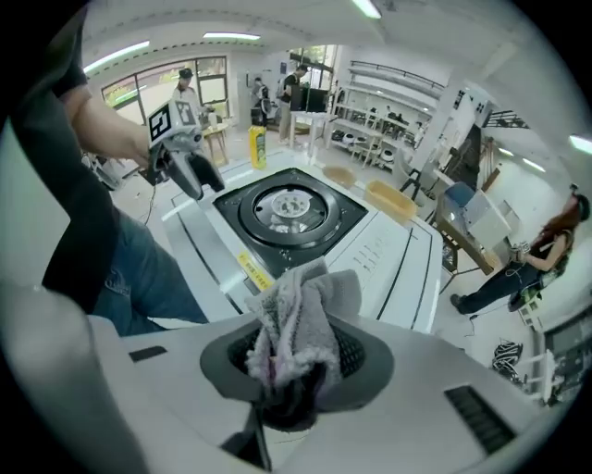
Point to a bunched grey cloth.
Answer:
(297,318)

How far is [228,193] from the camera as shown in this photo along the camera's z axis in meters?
0.256

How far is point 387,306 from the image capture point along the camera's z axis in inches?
8.88

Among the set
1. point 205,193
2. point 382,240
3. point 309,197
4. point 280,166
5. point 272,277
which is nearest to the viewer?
point 272,277

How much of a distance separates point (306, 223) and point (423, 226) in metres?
0.433

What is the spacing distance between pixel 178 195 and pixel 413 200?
1.754 m

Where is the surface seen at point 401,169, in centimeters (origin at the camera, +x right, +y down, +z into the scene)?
(100.9, -68.3, 110.5)

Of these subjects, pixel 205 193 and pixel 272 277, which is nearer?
pixel 272 277

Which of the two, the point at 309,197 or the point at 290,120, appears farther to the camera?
the point at 290,120

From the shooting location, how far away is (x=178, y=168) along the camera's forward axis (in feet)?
0.567

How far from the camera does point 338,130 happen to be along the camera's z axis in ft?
9.402

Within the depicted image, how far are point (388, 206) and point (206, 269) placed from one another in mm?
472

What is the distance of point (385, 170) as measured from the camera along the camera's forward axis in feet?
8.442

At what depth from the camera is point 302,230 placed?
0.730ft

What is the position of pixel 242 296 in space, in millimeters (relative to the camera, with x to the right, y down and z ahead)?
(-95, 97, 217)

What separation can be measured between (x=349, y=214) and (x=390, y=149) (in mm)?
3368

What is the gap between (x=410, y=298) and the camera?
0.776ft

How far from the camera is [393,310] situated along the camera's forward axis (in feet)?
0.725
